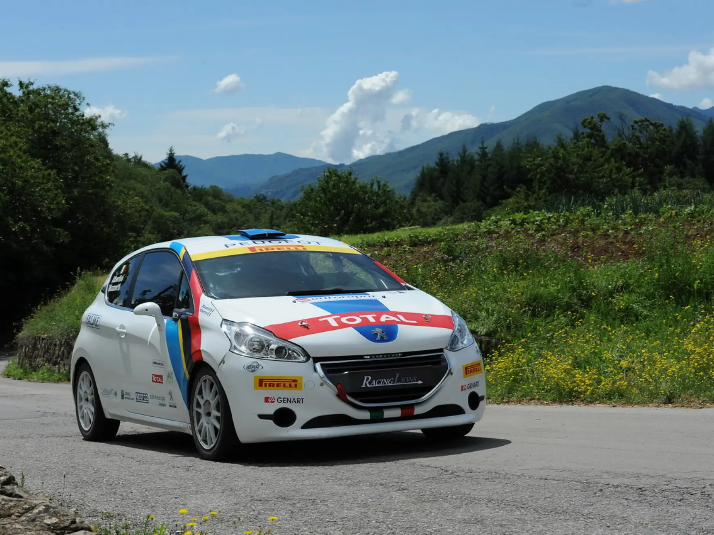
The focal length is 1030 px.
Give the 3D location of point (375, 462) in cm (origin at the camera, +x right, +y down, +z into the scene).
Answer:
(13, 136, 717)

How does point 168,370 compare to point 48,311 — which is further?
point 48,311

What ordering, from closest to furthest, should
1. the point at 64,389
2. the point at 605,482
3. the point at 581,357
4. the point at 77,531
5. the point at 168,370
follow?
the point at 77,531 → the point at 605,482 → the point at 168,370 → the point at 581,357 → the point at 64,389

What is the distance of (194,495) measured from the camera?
19.8 feet

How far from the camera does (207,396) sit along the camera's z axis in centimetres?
753

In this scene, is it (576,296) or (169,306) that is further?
(576,296)

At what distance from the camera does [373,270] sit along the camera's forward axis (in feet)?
29.0

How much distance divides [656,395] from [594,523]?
223 inches

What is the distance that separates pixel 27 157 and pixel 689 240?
35.7 metres

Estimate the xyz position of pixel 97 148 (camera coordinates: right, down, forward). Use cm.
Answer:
(-1384, -633, 5470)

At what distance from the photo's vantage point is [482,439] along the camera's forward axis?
8.18 m

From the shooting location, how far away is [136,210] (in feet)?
187

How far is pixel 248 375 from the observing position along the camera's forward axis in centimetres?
715

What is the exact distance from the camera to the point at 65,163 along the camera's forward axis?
52496mm

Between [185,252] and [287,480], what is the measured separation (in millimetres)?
2887

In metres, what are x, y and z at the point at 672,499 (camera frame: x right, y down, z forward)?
(1.64, 1.21, 5.37)

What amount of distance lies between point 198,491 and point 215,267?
2.66 metres

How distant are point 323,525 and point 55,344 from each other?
21738mm

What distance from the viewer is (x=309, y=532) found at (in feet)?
16.2

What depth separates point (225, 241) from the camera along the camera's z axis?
904 centimetres

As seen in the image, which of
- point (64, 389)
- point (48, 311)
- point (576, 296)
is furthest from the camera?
point (48, 311)

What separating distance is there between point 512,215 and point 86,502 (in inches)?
828

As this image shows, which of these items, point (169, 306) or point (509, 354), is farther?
point (509, 354)
